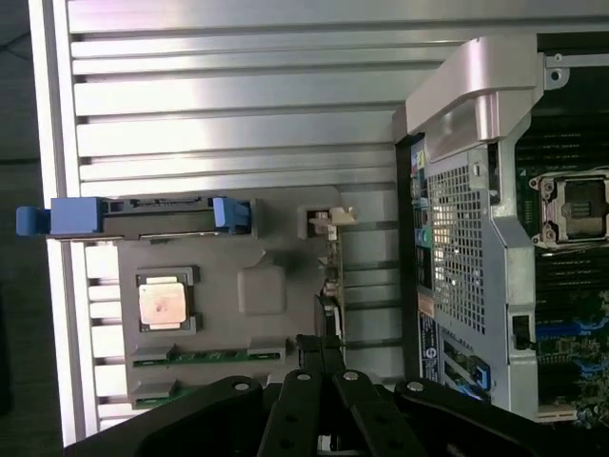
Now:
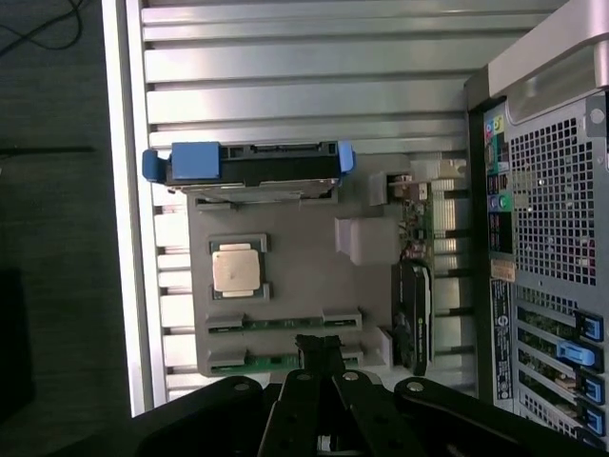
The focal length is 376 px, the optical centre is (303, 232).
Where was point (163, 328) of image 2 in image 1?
[95, 359]
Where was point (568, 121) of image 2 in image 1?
[464, 167]
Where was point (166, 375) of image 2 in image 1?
[97, 405]
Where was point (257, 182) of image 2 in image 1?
[137, 236]
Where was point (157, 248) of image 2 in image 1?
[88, 279]
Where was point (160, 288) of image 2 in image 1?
[91, 319]
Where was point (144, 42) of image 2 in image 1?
[74, 75]
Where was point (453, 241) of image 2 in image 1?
[384, 272]
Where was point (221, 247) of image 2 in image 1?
[148, 280]
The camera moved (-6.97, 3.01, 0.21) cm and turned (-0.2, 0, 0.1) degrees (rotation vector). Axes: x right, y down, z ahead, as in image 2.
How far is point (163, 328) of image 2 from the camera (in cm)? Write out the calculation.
Match in image 1: (95, 359)
Lens distortion: small
Corrected for the turn = (95, 359) rotated by (0.2, 0, -0.1) degrees = (95, 358)
Parallax in x = 95 - 163 = -68 px
Pixels from centre = 95 - 303 = -208 px
Depth = (focal length * move right - pixels from centre * move ahead) / parallax = (376 * (-6.97) - (-208) * 0.21) / (-68) = (-2620.72 - (-43.68)) / (-68) = -2577.04 / (-68) = 37.9 cm
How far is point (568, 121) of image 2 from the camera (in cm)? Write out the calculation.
Match in image 1: (464, 167)
Lens distortion: small
Corrected for the turn = (464, 167) rotated by (0.2, 0, -0.1) degrees = (464, 165)
Parallax in x = 464 - 568 = -104 px
Pixels from centre = 464 - 303 = 161 px
Depth = (focal length * move right - pixels from centre * move ahead) / parallax = (376 * (-6.97) - 161 * 0.21) / (-104) = (-2620.72 - 33.81) / (-104) = -2654.53 / (-104) = 25.5 cm
